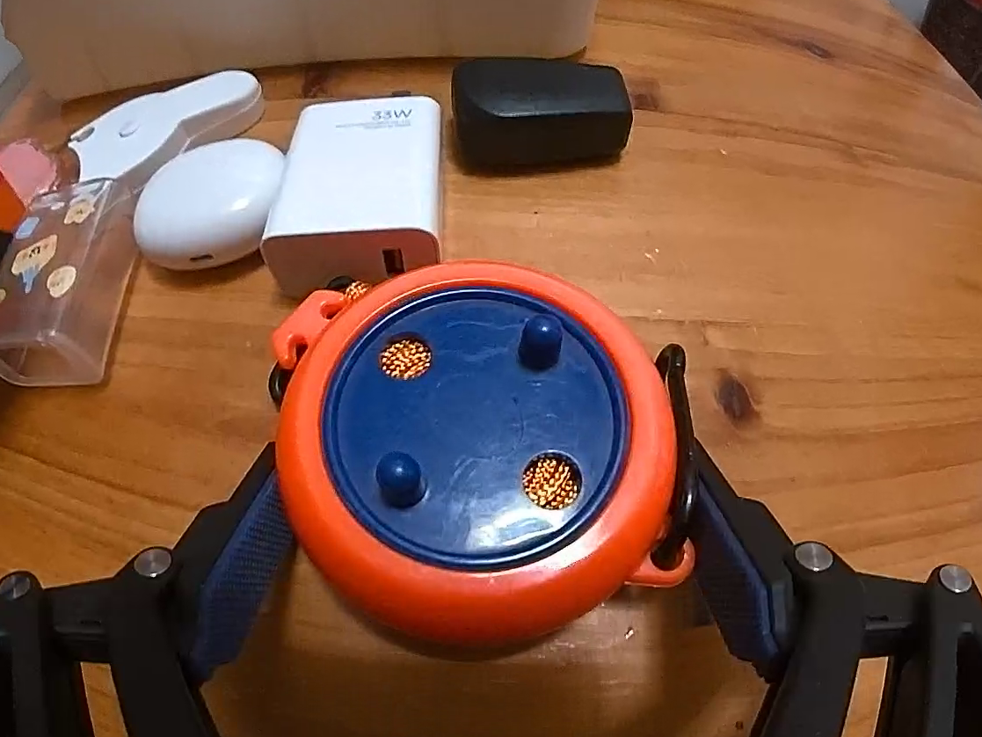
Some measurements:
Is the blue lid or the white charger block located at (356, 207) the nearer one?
the blue lid
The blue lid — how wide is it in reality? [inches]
2.0 inches
